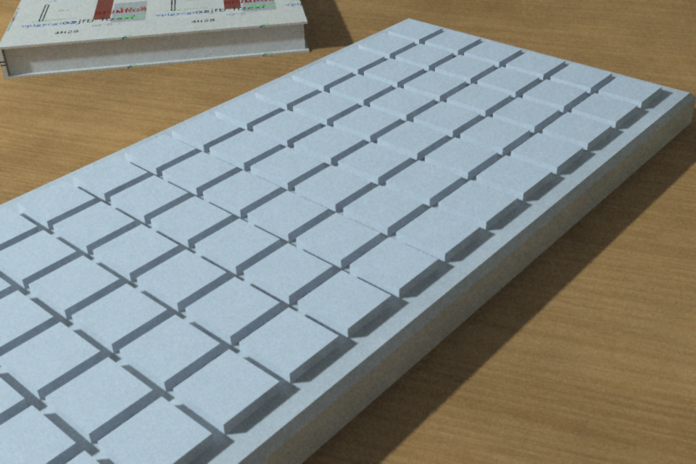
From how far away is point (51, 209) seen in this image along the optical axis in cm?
23.8

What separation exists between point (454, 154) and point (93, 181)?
11.0 cm

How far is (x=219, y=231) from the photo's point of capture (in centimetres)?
22.6

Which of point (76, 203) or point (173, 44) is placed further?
point (173, 44)

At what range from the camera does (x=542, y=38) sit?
1.246ft

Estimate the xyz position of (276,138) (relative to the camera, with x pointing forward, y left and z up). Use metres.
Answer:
(0.272, 0.023, 0.030)

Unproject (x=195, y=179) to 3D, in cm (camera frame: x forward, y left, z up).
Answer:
(25.0, 4.6, 1.6)

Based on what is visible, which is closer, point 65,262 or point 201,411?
point 201,411

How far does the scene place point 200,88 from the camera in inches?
13.60

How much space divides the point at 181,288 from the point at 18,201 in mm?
69

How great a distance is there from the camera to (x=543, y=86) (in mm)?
297

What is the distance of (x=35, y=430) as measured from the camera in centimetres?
16.9

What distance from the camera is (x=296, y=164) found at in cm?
25.6

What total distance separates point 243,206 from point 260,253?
2.3cm

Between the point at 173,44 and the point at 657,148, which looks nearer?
the point at 657,148

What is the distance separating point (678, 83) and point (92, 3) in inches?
10.40

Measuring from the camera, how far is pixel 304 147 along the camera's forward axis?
0.27 meters
